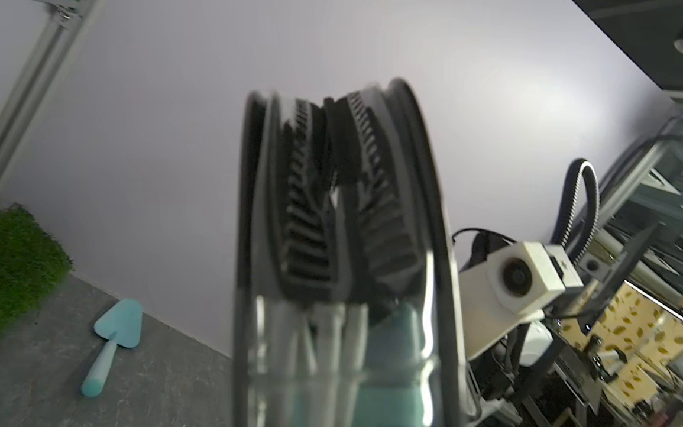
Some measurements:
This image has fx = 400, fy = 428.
Operator: distance camera point (307, 64)
Robot: From the viewpoint of this photo, point (307, 64) is 69.3 centimeters away.
Operator: Give the 3D distance separating point (162, 111) and point (248, 32).
Robot: The vector from point (162, 111) to point (248, 32) has a length of 19.7 centimeters.
Operator: Checking: how far is point (248, 32) from my camera right now?
Robot: Relative to the camera, point (248, 32) sits at a depth of 66.4 centimeters.
Operator: Need depth of point (189, 248) from the camera.
Robot: The range from the camera to point (189, 248) is 77.0 centimeters.
Operator: How far into the scene is point (491, 39), counting from the camera?
Robot: Along the camera's viewing axis, point (491, 39) is 71.6 centimeters out.
Operator: Depth ordering question: point (531, 126) in front of point (235, 9) relative to the camera? Return a boolean.
Robot: False
Operator: please estimate depth for point (162, 111)
Robot: Point (162, 111) lies at roughly 68.8 centimeters from the camera.
